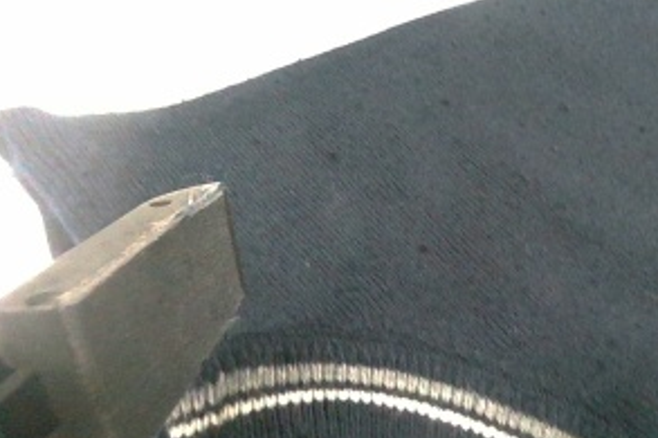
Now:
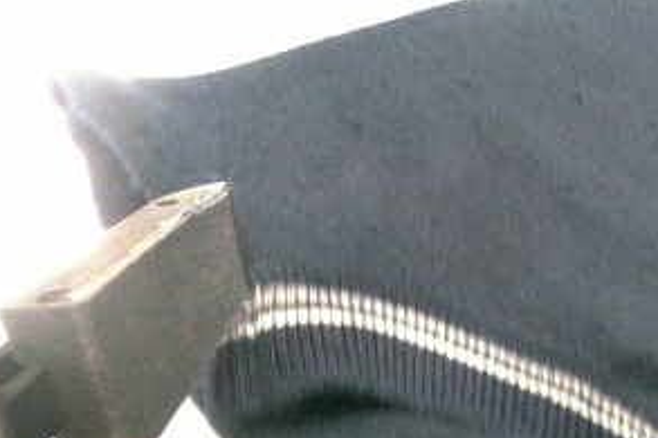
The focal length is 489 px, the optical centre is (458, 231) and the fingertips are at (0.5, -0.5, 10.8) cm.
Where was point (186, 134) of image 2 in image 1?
[146, 178]
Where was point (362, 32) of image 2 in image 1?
[334, 53]
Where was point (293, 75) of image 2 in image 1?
[263, 103]
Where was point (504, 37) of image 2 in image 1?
[482, 48]
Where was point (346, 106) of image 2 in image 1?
[321, 134]
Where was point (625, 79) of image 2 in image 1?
[611, 84]
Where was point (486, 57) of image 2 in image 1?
[464, 71]
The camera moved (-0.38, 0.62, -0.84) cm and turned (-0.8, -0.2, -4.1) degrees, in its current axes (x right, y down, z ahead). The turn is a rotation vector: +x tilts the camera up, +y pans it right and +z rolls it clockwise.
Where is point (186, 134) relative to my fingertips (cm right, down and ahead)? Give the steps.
Match in image 1: (146, 178)
Lens distortion: small
With the camera's turn undone = (146, 178) rotated by (0.8, 0.2, 4.1) degrees = (153, 149)
Parallax in x = 153 − 186 = -33 px
Pixels from centre = 153 − 458 = -305 px
Depth = (focal length × move right − pixels from centre × move ahead) ÷ parallax = (489 × (-0.38) − (-305) × (-0.84)) ÷ (-33) = (-185.82 − 256.2) ÷ (-33) = -442.02 ÷ (-33) = 13.4 cm
Right of the camera = (x − centre x) × depth ÷ focal length = (186 − 458) × 13.4 ÷ 489 = -7.5 cm
Down from the camera = (y − centre y) × depth ÷ focal length = (134 − 231) × 13.4 ÷ 489 = -2.7 cm
Offset = (right, down, depth) − fingertips = (-7.5, -2.7, 13.4) − (0.5, -0.5, 10.8) = (-8.0, -2.2, 2.6) cm
Would closing now pinch that exact spot? no
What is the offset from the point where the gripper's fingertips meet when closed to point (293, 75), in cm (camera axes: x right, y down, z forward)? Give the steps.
Match in image 1: (263, 103)
Lens distortion: small
With the camera's turn undone = (263, 103) rotated by (0.8, 0.2, 4.1) degrees = (274, 82)
Parallax in x = 274 − 293 = -19 px
Pixels from centre = 274 − 458 = -184 px
Depth = (focal length × move right − pixels from centre × move ahead) ÷ parallax = (489 × (-0.38) − (-184) × (-0.84)) ÷ (-19) = (-185.82 − 154.56) ÷ (-19) = -340.38 ÷ (-19) = 17.9 cm
Right of the camera = (x − centre x) × depth ÷ focal length = (293 − 458) × 17.9 ÷ 489 = -6.0 cm
Down from the camera = (y − centre y) × depth ÷ focal length = (75 − 231) × 17.9 ÷ 489 = -5.7 cm
Offset = (right, down, depth) − fingertips = (-6.0, -5.7, 17.9) − (0.5, -0.5, 10.8) = (-6.5, -5.2, 7.1) cm
Would closing now pinch that exact spot? no
